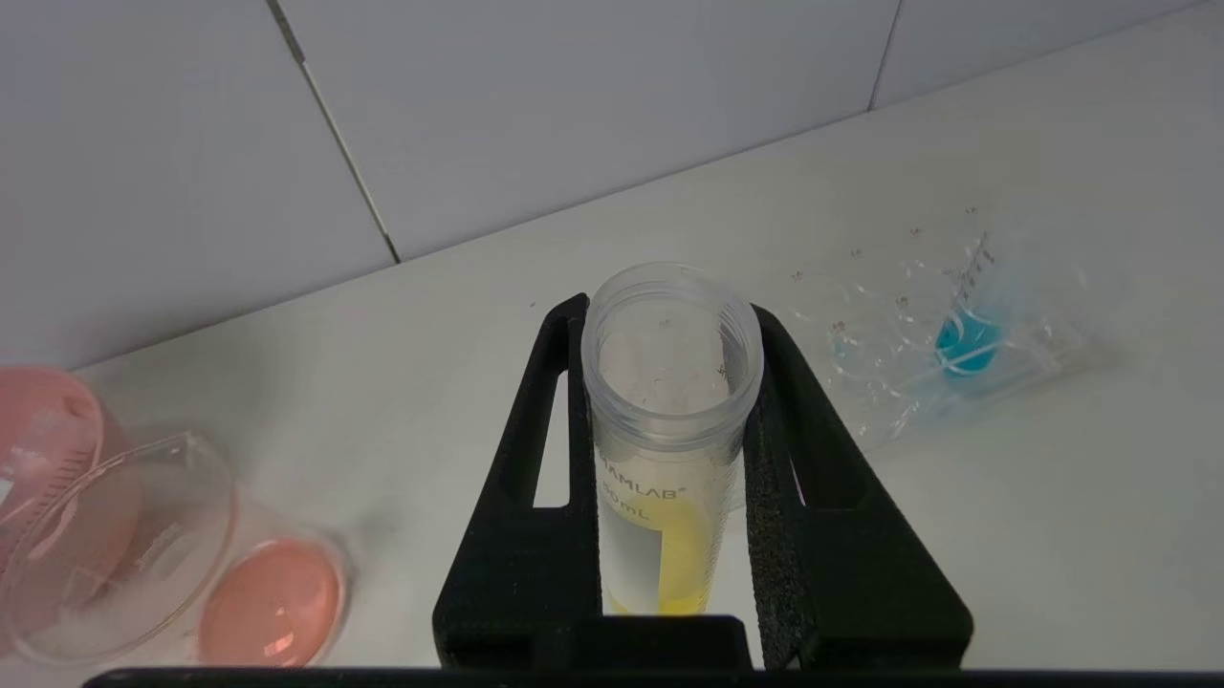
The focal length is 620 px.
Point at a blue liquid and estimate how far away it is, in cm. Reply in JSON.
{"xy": [967, 335], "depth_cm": 30.8}
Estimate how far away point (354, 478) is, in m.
0.350
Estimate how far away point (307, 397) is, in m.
0.384
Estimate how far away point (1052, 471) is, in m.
0.321
